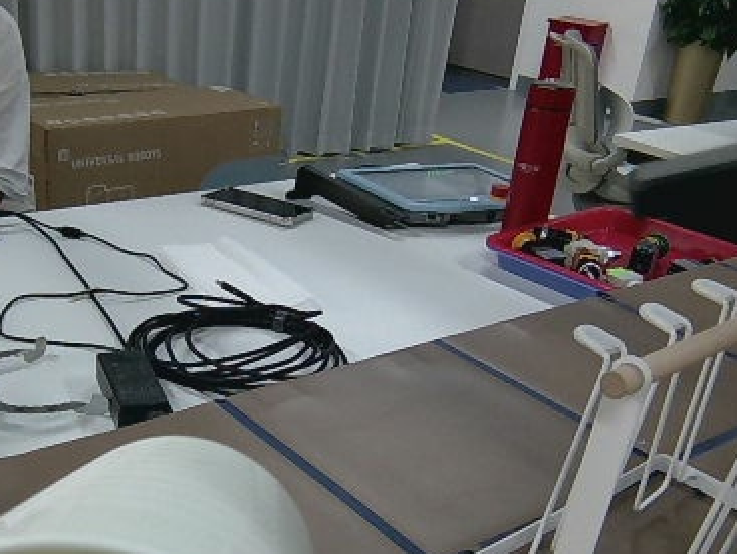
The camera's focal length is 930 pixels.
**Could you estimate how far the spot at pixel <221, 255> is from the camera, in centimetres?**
120.9 centimetres

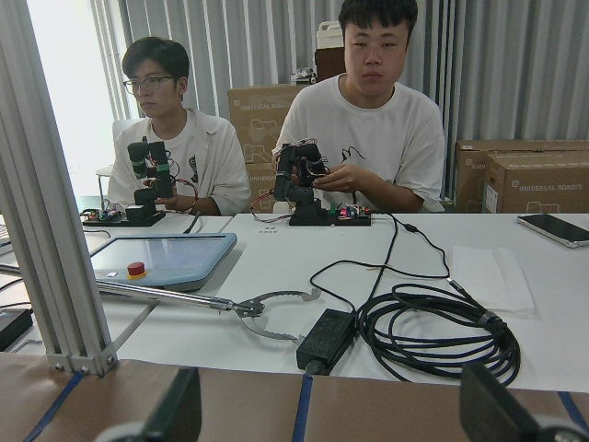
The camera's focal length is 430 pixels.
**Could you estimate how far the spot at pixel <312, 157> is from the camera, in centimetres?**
114.6 centimetres

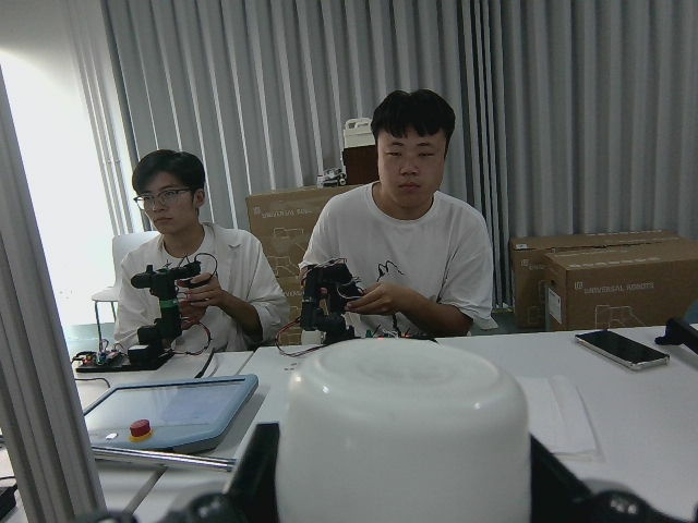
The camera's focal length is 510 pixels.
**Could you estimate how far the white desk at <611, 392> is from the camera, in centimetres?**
82.1 centimetres

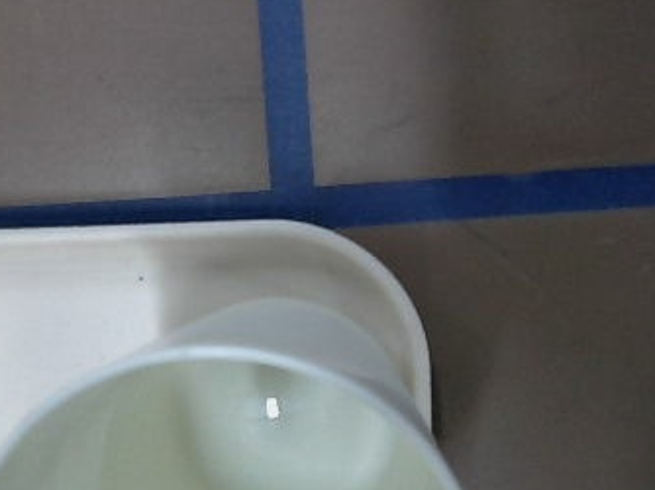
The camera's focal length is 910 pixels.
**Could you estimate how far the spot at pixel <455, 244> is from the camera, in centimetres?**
20.9 centimetres

